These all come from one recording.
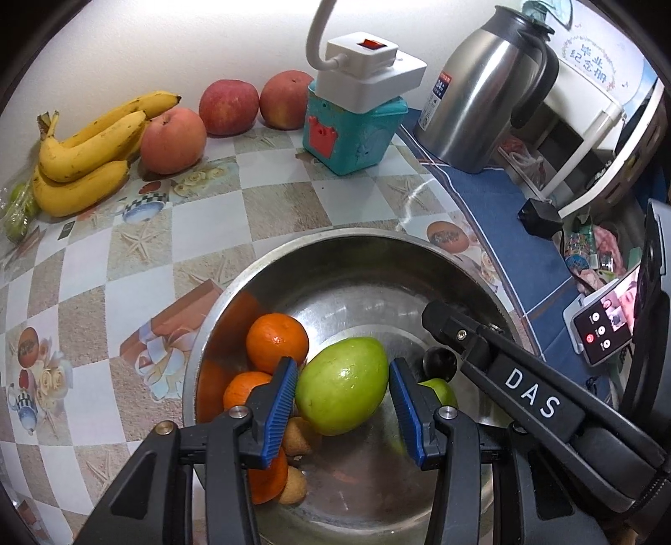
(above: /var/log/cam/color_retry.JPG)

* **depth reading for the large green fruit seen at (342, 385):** 10 cm
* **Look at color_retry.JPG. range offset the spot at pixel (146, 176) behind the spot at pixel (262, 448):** 13 cm
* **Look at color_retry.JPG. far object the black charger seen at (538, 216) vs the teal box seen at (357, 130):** the black charger
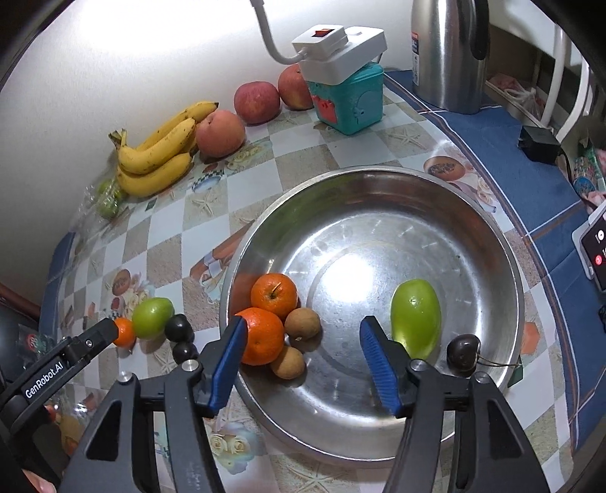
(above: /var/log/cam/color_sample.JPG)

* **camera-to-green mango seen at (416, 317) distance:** 13 cm
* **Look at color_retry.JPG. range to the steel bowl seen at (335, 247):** 17 cm
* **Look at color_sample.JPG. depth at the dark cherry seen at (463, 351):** 13 cm
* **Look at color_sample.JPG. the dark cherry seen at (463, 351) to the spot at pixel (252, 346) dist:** 15 cm
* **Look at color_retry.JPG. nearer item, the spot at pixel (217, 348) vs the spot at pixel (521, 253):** the spot at pixel (217, 348)
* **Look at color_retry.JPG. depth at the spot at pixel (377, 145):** 23 cm
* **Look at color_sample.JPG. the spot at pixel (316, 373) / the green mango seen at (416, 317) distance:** 9 cm
